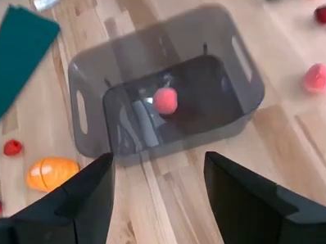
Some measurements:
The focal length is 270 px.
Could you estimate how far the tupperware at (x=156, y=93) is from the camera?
Approx. 34.1 centimetres
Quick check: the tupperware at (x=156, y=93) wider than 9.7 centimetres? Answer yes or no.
Yes
